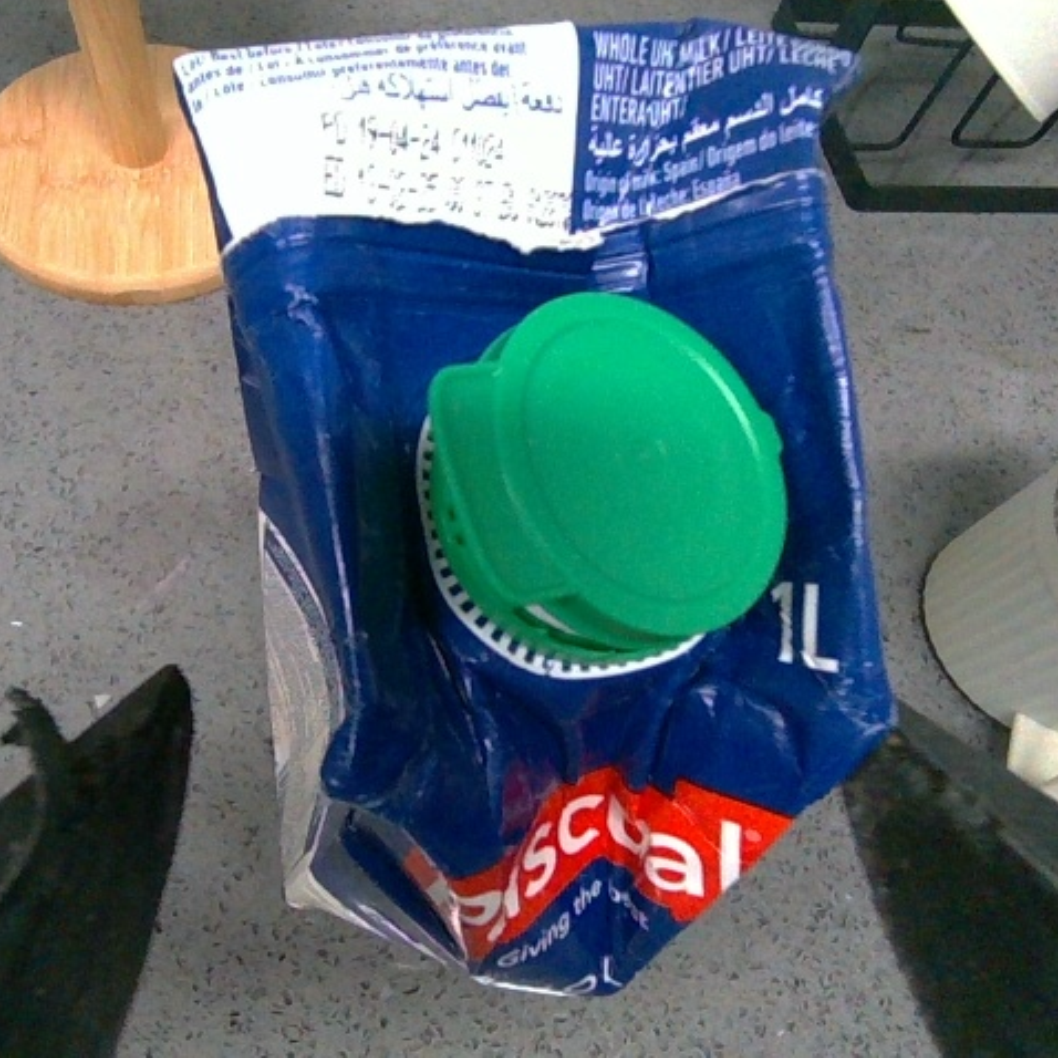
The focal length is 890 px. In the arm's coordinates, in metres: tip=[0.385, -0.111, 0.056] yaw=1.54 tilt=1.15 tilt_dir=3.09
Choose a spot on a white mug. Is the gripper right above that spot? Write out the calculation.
White mug: pixel (1056, 49)
Going straight down, the gripper lands at: (496, 727)
Error right in the picture ≈ 0.210 m
Error up in the picture ≈ 0.273 m
Picture right, in the arm's axes = (cos(yaw), sin(yaw)) = (cos(1.54), sin(1.54)) = (0.031, 1.000)
Picture up, in the arm's axes = (-sin(yaw), cos(yaw)) = (-1.000, 0.031)
Move = error right * picture right + error up * picture up = 0.210 * (0.031, 1.000) + 0.273 * (-1.000, 0.031) = (-0.266, 0.218) m
New position = tip + move = (0.385, -0.111) + (-0.266, 0.218) = (0.119, 0.107) m
Length of the move = sqrt((-0.266)^2 + 0.218^2) = 0.344 m
Lined up (within 0.02 m)? 0.344 >= 0.02, so no
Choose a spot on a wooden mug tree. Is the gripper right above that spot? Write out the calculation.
Wooden mug tree: pixel (83, 178)
Going straight down, the gripper lands at: (496, 727)
Error right in the picture ≈ -0.129 m
Error up in the picture ≈ 0.258 m
Picture right, in the arm's axes = (cos(yaw), sin(yaw)) = (cos(1.54), sin(1.54)) = (0.031, 1.000)
Picture up, in the arm's axes = (-sin(yaw), cos(yaw)) = (-1.000, 0.031)
Move = error right * picture right + error up * picture up = -0.129 * (0.031, 1.000) + 0.258 * (-1.000, 0.031) = (-0.262, -0.121) m
New position = tip + move = (0.385, -0.111) + (-0.262, -0.121) = (0.123, -0.232) m
Length of the move = sqrt((-0.262)^2 + (-0.121)^2) = 0.289 m
Lined up (within 0.02 m)? 0.289 >= 0.02, so no
